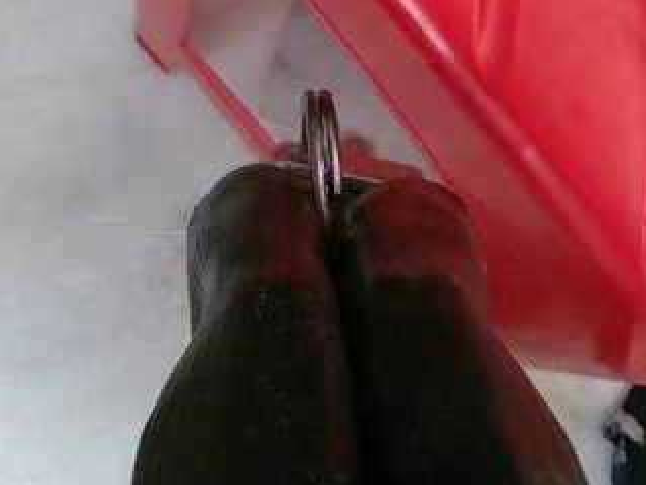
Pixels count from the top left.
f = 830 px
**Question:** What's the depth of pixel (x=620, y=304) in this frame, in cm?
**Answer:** 21.2 cm

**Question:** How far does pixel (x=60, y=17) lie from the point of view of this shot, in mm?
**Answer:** 605 mm

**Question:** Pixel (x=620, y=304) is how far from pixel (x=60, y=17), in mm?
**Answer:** 513 mm

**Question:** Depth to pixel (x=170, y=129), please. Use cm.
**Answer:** 61.4 cm

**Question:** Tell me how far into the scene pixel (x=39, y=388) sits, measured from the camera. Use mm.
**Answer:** 611 mm

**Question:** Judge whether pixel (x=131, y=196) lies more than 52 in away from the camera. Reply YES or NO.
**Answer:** NO

